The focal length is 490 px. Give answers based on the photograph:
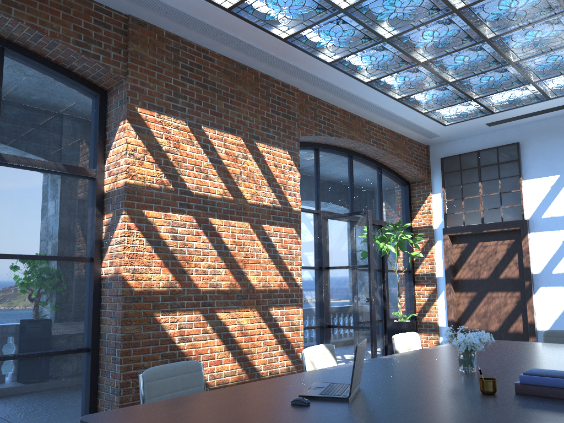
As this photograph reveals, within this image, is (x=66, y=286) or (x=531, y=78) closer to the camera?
(x=66, y=286)

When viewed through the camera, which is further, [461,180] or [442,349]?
[461,180]

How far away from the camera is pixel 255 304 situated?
546 cm

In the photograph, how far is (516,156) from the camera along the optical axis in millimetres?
7898

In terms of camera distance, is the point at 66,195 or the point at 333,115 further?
the point at 333,115

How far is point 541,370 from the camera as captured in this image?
2.65m

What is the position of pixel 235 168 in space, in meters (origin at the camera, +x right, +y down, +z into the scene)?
(-0.52, -0.69, 5.44)

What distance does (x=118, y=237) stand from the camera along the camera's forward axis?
4.44m

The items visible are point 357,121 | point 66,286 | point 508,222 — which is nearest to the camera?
point 66,286

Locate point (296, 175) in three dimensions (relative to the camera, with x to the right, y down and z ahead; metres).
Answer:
(0.19, -0.70, 6.19)

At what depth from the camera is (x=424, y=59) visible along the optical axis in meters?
5.66

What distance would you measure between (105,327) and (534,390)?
3510mm

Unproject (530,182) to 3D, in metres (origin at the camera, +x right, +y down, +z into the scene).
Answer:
(3.95, -0.78, 7.77)

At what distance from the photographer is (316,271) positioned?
278 inches

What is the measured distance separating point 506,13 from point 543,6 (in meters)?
0.33

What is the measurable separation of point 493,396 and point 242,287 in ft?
10.5

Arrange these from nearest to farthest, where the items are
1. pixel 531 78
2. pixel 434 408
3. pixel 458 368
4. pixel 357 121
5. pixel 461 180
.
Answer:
1. pixel 434 408
2. pixel 458 368
3. pixel 531 78
4. pixel 357 121
5. pixel 461 180

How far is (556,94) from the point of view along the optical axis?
22.1ft

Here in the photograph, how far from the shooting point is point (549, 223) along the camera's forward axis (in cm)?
753

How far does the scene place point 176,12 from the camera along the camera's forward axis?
461 cm

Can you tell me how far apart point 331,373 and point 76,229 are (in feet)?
9.02

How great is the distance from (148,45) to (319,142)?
3.09m

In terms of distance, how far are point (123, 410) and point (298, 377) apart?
1207 millimetres
